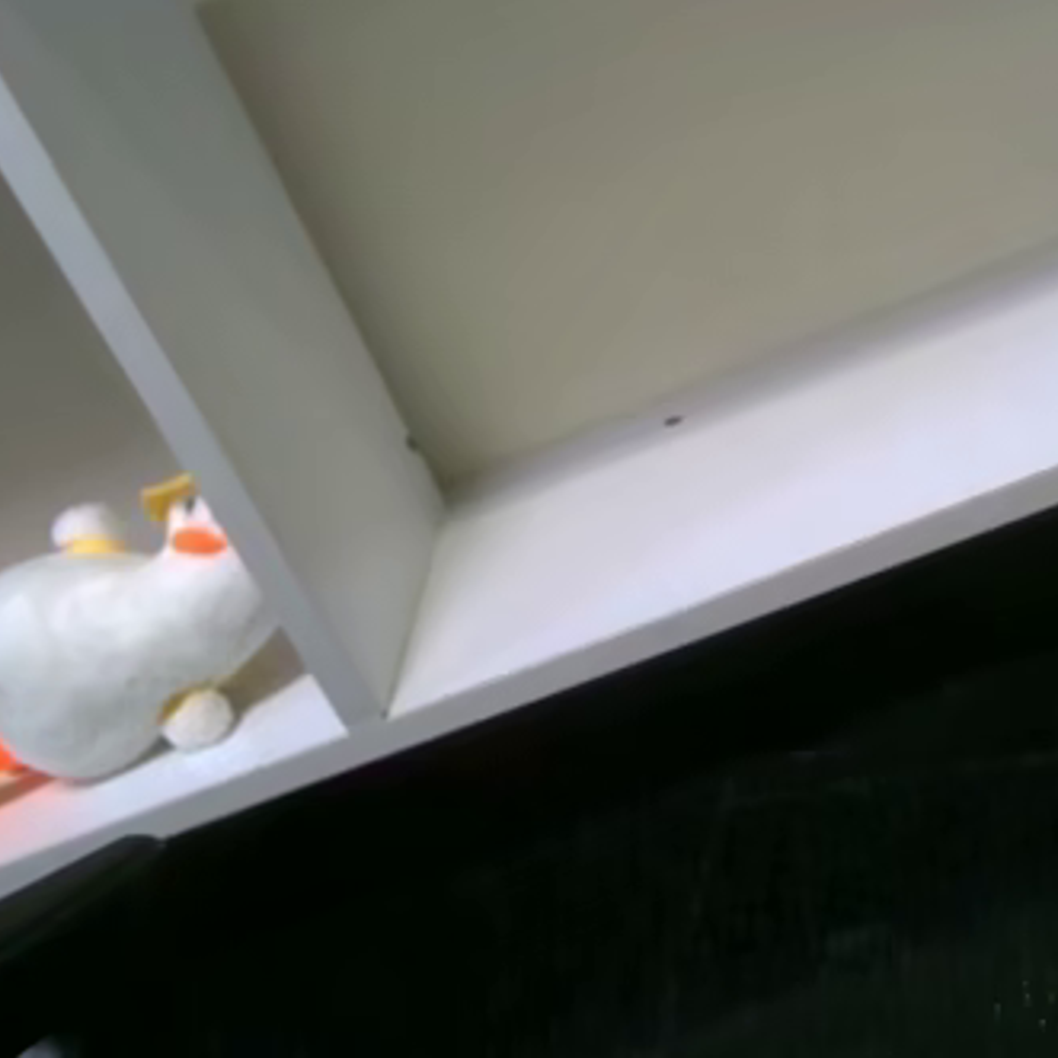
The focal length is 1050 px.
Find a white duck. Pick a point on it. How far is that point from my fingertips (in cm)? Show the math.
Where the fingertips would meet: at (685, 865), depth ≈ 9.9 cm
White duck: at (107, 634), depth ≈ 33.9 cm
Ahead = object depth − fingertip depth = 33.9 − 9.9 = 24.0 cm
Right of the fingertips ≈ -18.7 cm
Down from the fingertips ≈ -0.1 cm
Distance = √(ahead² + right² + down²) = √(24.0² + (-18.7)² + (-0.1)²) = 30.4 cm
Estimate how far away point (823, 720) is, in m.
0.392
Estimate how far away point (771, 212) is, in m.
0.444
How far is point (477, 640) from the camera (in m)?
0.341
